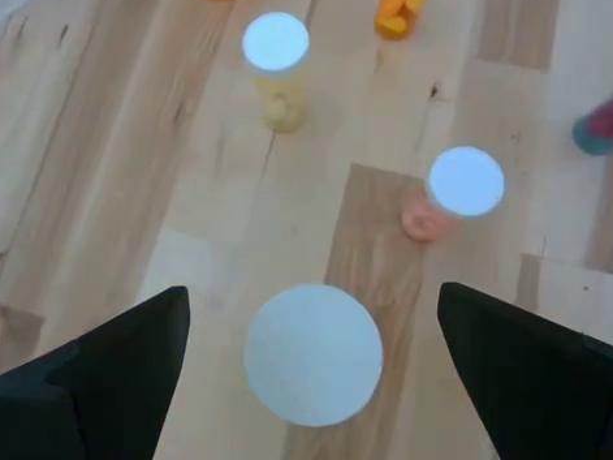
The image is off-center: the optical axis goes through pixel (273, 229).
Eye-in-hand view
Identify the orange bottle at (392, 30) and give its position relative to the camera as x, y, z in mm, using the axes x forward, y right, z down.

227, 64, -108

